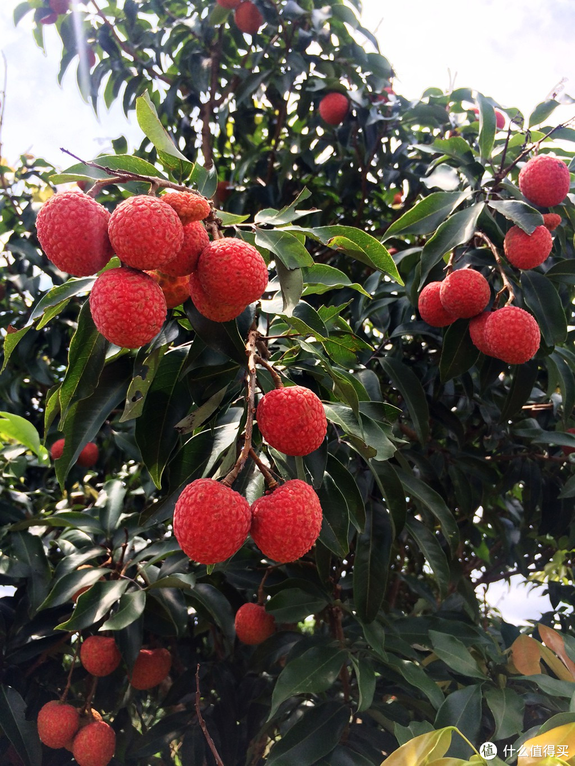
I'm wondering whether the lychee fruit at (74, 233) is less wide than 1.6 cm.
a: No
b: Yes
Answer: a
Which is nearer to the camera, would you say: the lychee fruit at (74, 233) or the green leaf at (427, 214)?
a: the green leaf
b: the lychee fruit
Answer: b
